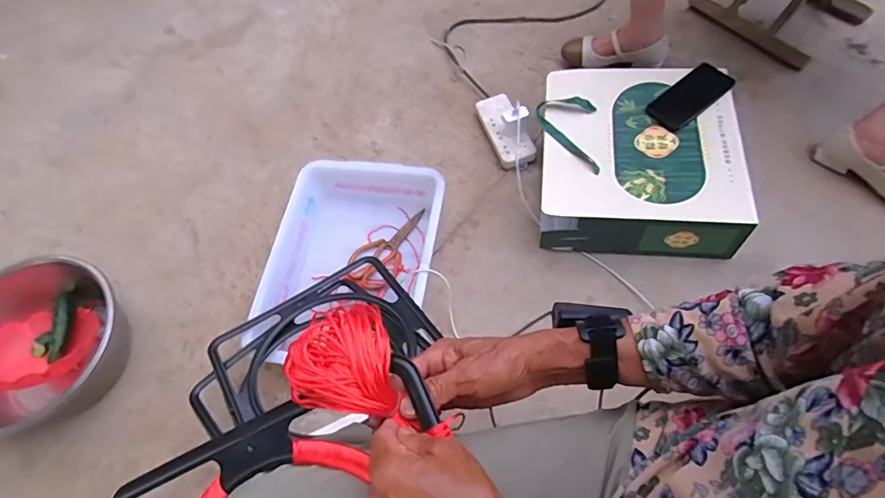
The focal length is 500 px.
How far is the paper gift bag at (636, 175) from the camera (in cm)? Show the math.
Opposite edges: (540, 180), (751, 180)
Physical span ~ 41.0 cm
Span in pixels = 751 - 540 = 211 px
Distance from the camera = focal length * physical span / span in pixels = 500 * 41.0 / 211 = 97.2 cm
